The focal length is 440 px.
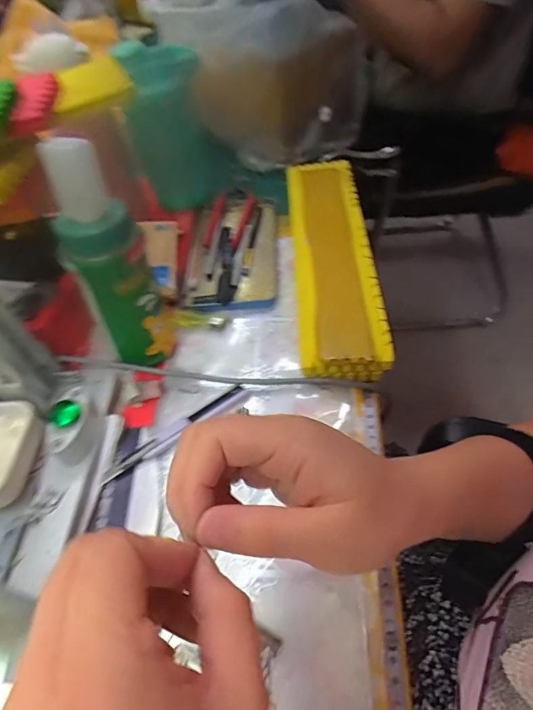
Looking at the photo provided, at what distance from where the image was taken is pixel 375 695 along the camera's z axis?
0.831 feet

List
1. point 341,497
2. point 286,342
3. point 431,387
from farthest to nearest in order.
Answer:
point 431,387 → point 286,342 → point 341,497

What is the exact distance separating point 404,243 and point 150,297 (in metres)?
1.207

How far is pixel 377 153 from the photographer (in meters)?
0.582

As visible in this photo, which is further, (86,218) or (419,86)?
(419,86)

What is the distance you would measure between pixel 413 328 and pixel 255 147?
81.4 cm

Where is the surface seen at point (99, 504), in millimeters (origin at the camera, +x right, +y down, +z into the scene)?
(-127, 114, 339)

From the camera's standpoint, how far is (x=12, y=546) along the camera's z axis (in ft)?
1.001

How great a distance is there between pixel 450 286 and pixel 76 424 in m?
1.060

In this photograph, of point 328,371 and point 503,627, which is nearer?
point 503,627

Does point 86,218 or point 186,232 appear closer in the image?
point 86,218

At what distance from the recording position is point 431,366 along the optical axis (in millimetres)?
1210

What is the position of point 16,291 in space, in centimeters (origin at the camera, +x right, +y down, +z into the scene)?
(-22.2, -5.6, 39.6)

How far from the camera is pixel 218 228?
1.819ft

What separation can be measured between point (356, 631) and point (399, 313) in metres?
1.042

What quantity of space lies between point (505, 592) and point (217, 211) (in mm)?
492

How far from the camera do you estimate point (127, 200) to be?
57.2 cm

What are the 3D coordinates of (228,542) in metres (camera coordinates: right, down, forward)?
(-0.015, 0.074, 0.176)

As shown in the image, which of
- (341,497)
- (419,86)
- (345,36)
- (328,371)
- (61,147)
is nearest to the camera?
(341,497)

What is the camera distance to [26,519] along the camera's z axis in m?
0.317

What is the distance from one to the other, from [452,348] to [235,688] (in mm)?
1185

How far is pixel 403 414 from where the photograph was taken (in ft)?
4.059

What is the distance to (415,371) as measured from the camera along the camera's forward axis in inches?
47.70
